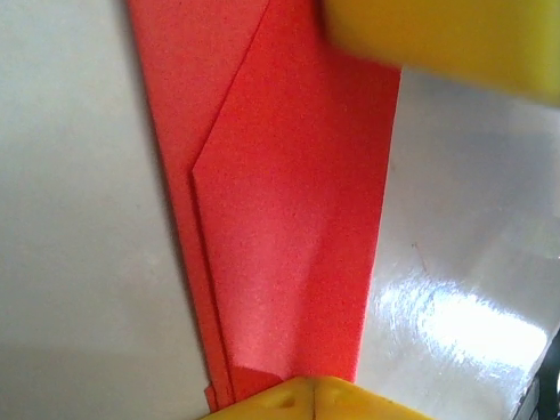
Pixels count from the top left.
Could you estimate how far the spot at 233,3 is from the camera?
I'd say 67 millimeters.
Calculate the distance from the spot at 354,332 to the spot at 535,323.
About 171 millimeters, straight-line.
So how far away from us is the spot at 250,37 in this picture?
70 millimeters from the camera.
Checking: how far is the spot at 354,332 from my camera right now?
Roughly 103 millimeters from the viewpoint.
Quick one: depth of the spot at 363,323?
The depth is 107 millimeters.
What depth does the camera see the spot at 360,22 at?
Roughly 72 millimeters.
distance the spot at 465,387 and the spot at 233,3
Around 159 millimeters, point to point.
